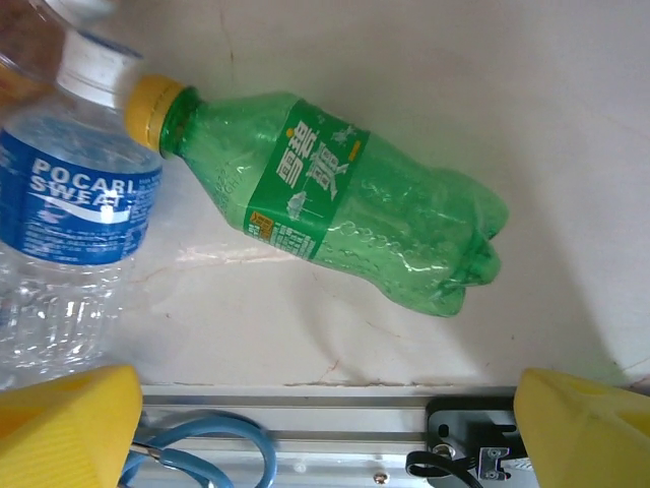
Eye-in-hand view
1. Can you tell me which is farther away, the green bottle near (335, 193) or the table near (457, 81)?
That's the table.
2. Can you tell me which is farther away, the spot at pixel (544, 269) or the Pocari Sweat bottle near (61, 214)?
That's the spot at pixel (544, 269).
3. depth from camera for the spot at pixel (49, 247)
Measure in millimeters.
Roughly 162 millimeters from the viewpoint.
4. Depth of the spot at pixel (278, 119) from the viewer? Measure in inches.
5.9 inches or so.
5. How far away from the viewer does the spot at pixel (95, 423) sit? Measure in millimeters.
78 millimeters from the camera.
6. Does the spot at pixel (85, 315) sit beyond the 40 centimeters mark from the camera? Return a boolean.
false
